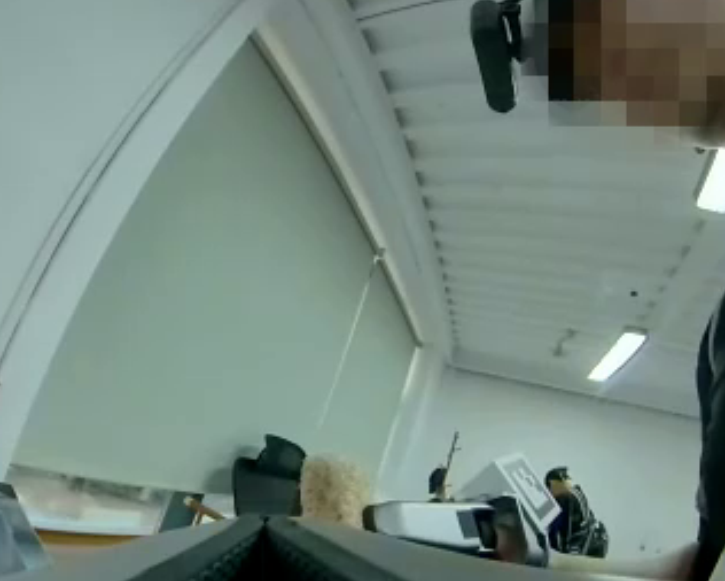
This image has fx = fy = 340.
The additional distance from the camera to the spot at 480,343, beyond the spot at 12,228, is 3.38 metres.
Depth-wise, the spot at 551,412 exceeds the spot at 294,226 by 1.76 metres.
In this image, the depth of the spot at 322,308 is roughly 1.96 metres.
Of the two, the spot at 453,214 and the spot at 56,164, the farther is the spot at 453,214.
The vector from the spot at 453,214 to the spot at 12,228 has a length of 2.51 metres.
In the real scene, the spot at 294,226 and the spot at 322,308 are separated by 0.51 metres, point to point.
